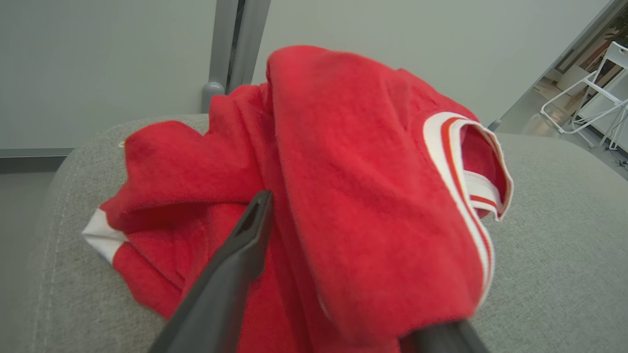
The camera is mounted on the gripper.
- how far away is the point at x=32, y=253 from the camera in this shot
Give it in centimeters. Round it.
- 16cm.
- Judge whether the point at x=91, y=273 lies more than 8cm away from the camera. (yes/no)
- Yes.
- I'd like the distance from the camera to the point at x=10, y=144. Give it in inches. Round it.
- 16in.
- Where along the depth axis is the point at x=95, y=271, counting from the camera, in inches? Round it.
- 5in.
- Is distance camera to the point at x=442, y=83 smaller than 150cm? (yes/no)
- Yes.
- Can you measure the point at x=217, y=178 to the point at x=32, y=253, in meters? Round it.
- 0.15m.
